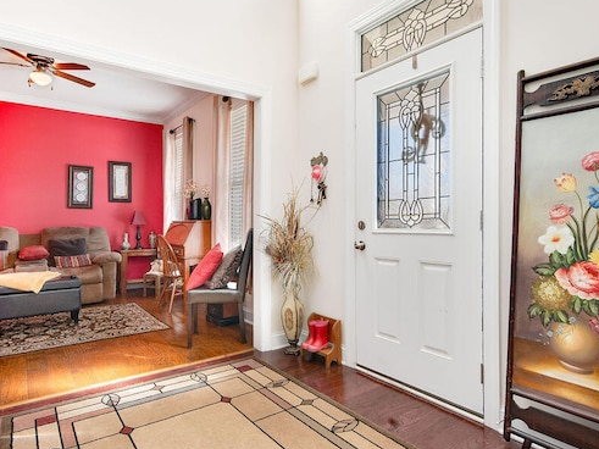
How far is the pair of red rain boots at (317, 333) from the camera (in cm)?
311.5
